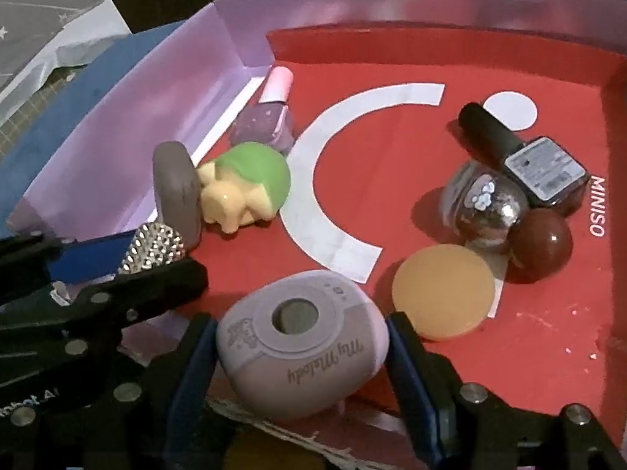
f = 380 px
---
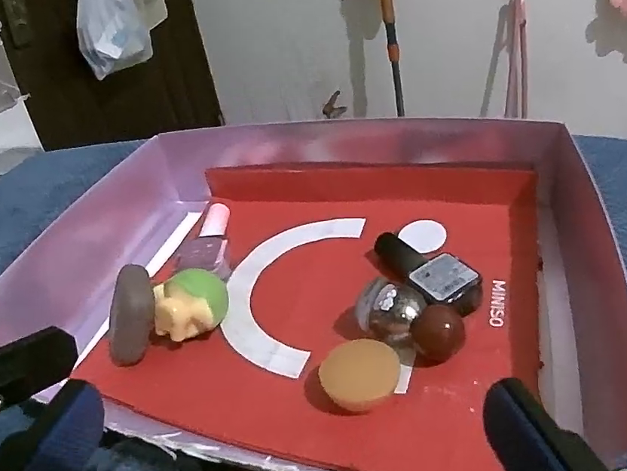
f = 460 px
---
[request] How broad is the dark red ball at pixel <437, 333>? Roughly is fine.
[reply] Somewhere near 26 millimeters.
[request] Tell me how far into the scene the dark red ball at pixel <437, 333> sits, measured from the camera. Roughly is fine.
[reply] Looks like 208 millimeters.
